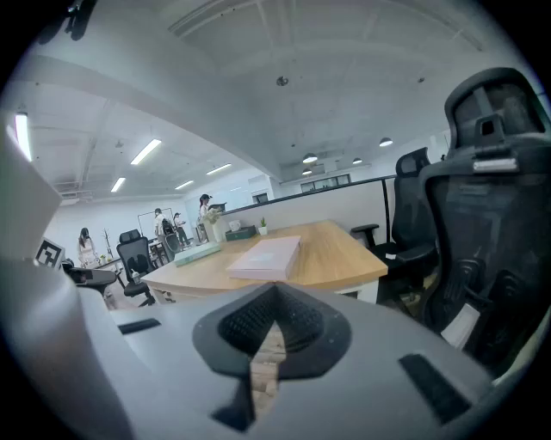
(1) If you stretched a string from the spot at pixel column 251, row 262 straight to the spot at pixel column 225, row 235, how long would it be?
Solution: Approx. 0.728 metres
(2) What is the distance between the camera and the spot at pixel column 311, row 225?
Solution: Approx. 0.986 metres
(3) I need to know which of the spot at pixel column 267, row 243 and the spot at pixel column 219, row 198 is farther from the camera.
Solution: The spot at pixel column 219, row 198
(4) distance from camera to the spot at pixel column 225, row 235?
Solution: Approx. 1.101 metres
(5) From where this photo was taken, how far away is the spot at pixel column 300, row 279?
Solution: Approx. 0.360 metres
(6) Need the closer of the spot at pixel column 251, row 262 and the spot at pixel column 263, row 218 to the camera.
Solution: The spot at pixel column 251, row 262
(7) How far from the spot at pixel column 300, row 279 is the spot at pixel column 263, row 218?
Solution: Approx. 0.719 metres
